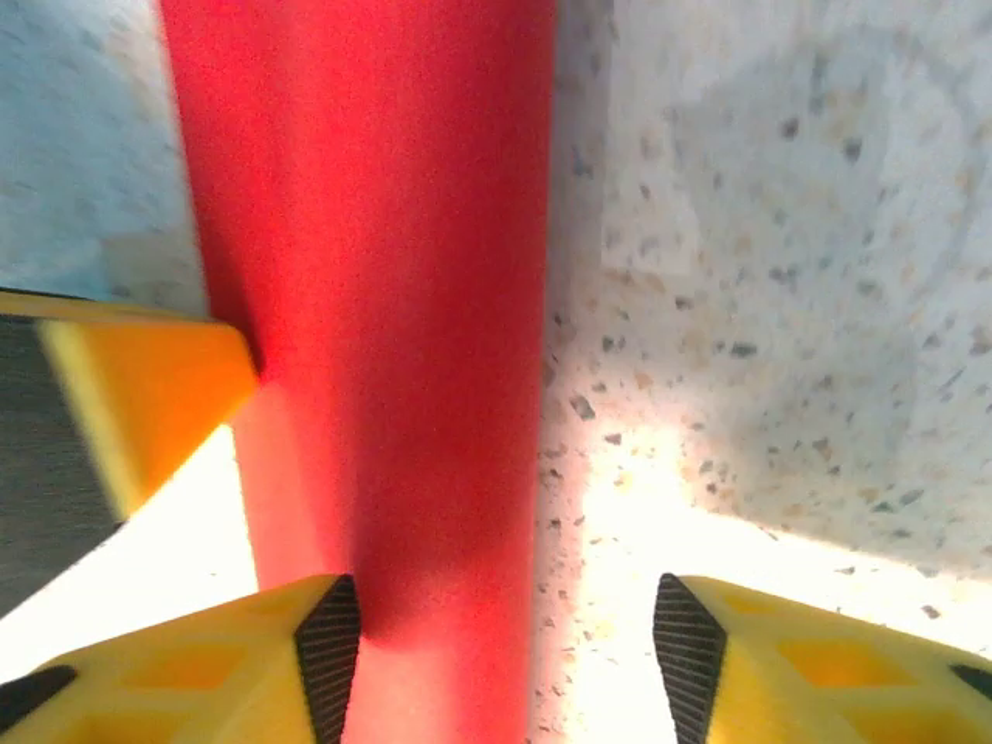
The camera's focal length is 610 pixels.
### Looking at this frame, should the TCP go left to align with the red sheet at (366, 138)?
Yes.

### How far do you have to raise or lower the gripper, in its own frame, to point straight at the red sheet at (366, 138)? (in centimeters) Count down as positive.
-6.4

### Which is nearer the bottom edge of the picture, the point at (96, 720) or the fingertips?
The point at (96, 720).

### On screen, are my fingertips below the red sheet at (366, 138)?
Yes.

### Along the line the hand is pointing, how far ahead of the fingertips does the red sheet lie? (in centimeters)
2.9

